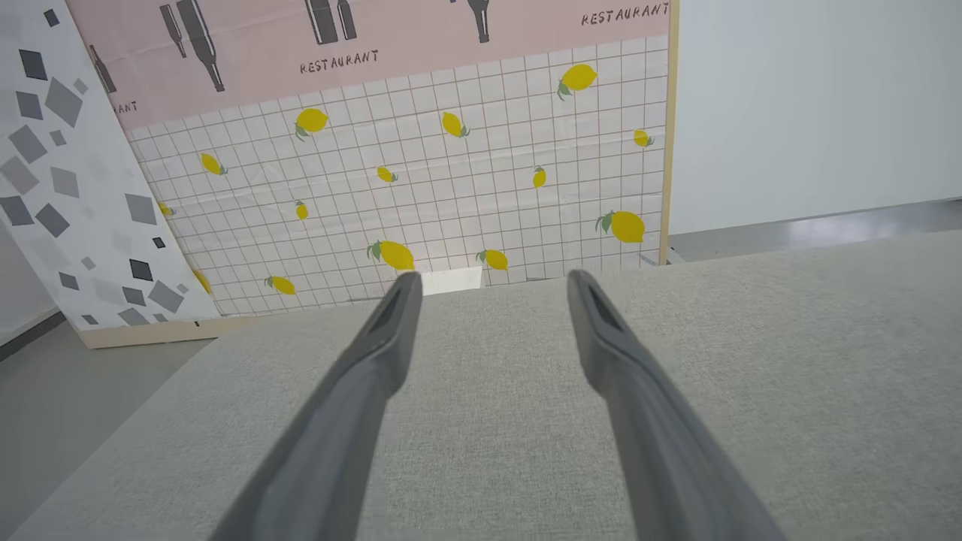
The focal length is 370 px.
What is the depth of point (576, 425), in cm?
23.8
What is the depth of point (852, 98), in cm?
89.7
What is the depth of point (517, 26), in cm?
72.7
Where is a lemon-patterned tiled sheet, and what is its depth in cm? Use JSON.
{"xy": [482, 164], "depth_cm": 84.7}
